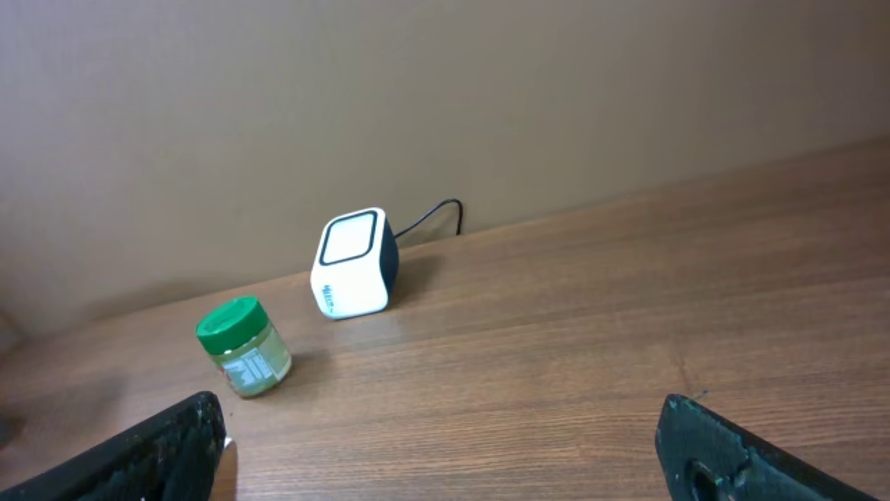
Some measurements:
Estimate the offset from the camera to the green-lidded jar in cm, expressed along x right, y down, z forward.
[-19.1, 8.6, 42.8]
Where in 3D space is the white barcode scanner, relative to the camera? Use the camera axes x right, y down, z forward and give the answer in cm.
[-9.7, 0.9, 52.3]
